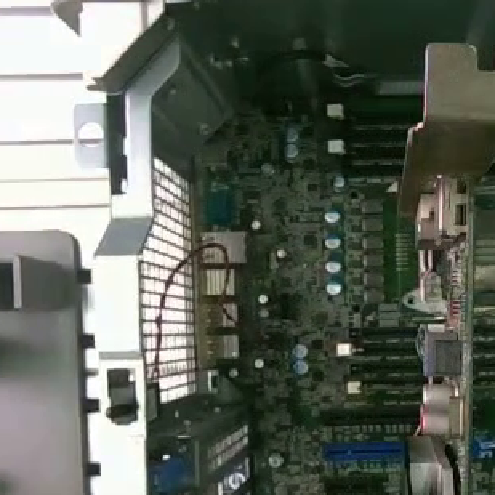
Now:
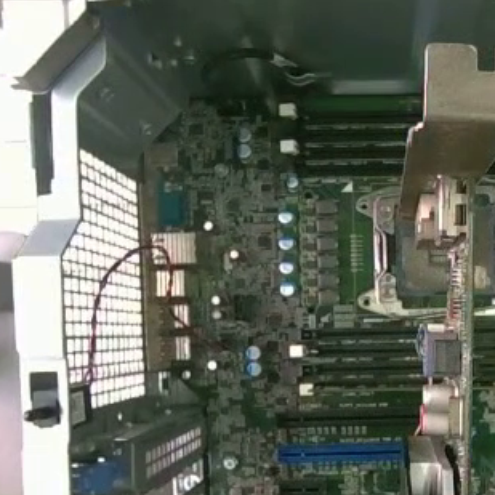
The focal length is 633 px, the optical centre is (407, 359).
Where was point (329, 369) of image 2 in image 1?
[374, 367]
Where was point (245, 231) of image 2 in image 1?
[291, 230]
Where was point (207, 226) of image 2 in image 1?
[254, 225]
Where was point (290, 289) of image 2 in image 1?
[337, 288]
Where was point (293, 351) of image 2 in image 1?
[341, 350]
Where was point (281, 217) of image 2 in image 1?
[327, 216]
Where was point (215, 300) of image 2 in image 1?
[262, 299]
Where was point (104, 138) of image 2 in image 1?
[164, 138]
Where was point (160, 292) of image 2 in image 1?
[213, 291]
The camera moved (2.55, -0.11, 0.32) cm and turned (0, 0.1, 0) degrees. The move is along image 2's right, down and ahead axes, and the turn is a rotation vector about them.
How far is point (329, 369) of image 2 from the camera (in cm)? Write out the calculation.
Match in image 1: (374, 367)
Lens distortion: small
Corrected for the turn = (374, 367) rotated by (0, -0.1, 0) degrees = (373, 367)
Parallax in x = 373 − 329 = 44 px
Pixels from centre = 373 − 407 = -34 px
Depth = (focal length × move right − pixels from centre × move ahead) / parallax = (633 × 2.55 − (-34) × 0.32) / 44 = (1614.15 − (-10.88)) / 44 = 1625.03 / 44 = 36.9 cm
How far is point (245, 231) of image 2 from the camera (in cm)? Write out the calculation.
Match in image 1: (291, 230)
Lens distortion: small
Corrected for the turn = (291, 230) rotated by (0, -0.1, 0) degrees = (290, 230)
Parallax in x = 290 − 245 = 45 px
Pixels from centre = 290 − 407 = -117 px
Depth = (focal length × move right − pixels from centre × move ahead) / parallax = (633 × 2.55 − (-117) × 0.32) / 45 = (1614.15 − (-37.44)) / 45 = 1651.59 / 45 = 36.7 cm
